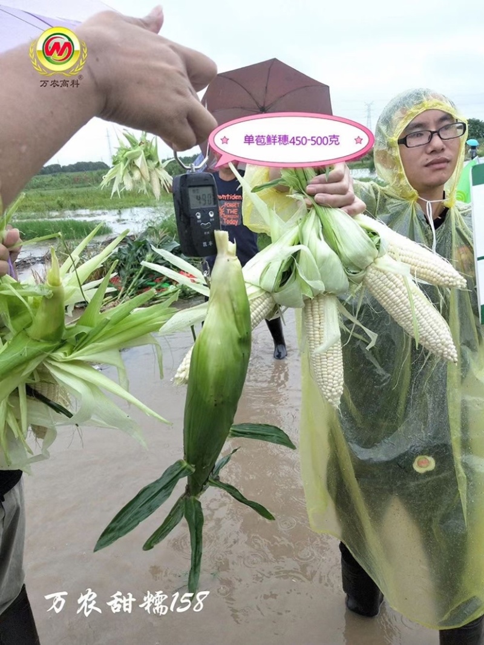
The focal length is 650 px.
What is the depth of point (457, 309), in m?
1.047
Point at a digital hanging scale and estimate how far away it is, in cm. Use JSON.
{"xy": [196, 210], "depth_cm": 78.3}
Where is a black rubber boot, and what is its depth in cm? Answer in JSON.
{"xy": [359, 586], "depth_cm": 130.2}
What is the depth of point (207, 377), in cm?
71.9
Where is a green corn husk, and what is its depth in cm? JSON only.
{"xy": [206, 416], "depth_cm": 73.3}
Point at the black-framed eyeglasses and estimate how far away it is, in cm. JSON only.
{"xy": [430, 133], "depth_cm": 108.8}
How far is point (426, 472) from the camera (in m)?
1.072
